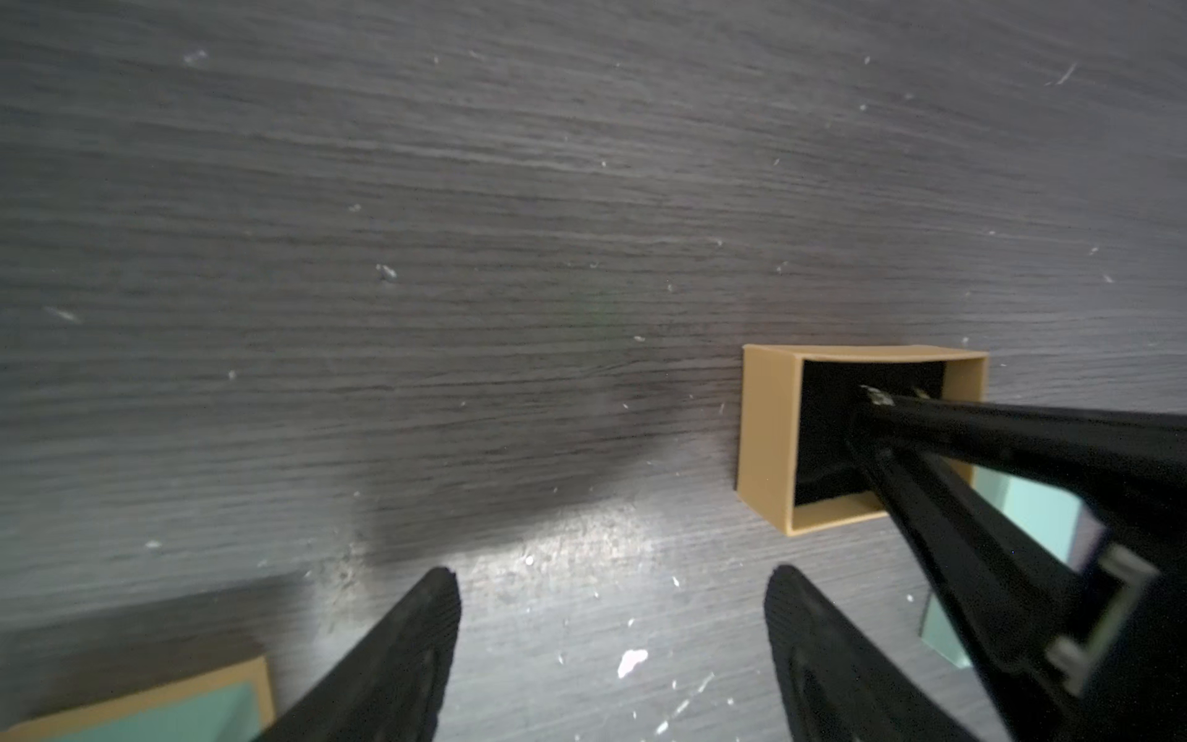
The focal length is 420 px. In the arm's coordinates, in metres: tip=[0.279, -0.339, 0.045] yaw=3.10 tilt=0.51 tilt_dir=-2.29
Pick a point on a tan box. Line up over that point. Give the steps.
Tan box: pixel (773, 364)
Going straight down, the gripper lands at: (572, 530)
Gap right in the image ≈ 0.057 m
Gap up in the image ≈ 0.045 m
Image right, in the arm's axes = (cos(yaw), sin(yaw)) = (cos(3.10), sin(3.10)) = (-0.999, 0.042)
Image up, in the arm's axes = (-sin(yaw), cos(yaw)) = (-0.042, -0.999)
Move = gap right · image right + gap up · image up = 0.057 · (-0.999, 0.042) + 0.045 · (-0.042, -0.999) = (-0.059, -0.043) m
Target = tip + move = (0.279, -0.339) + (-0.059, -0.043) = (0.220, -0.382) m
Distance to move = √((-0.059)² + (-0.043)²) = 0.073 m
Lined up before moving (within 0.02 m)? 0.073 ≥ 0.02, so no
